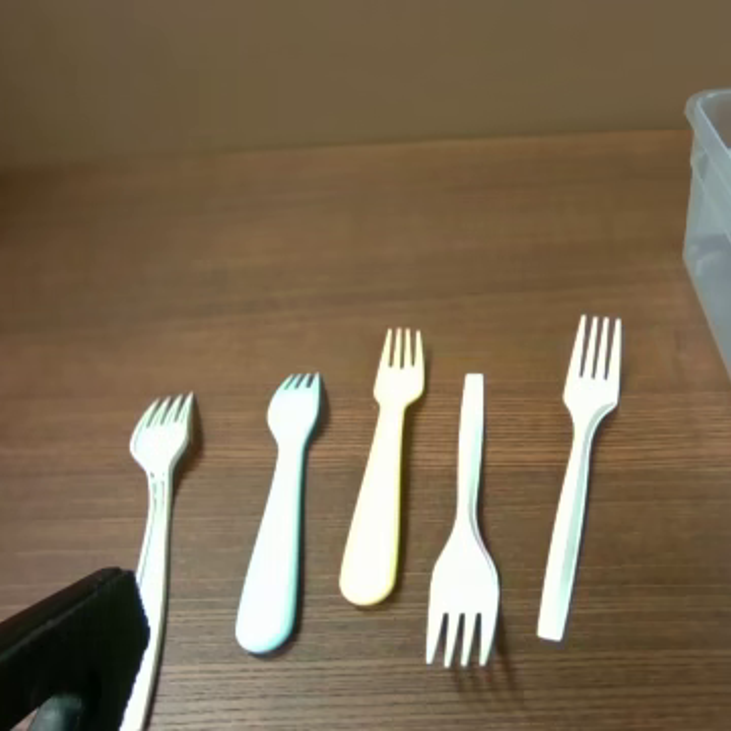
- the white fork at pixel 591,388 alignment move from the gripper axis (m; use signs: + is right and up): 0.068, -0.085
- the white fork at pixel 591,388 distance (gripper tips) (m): 0.251
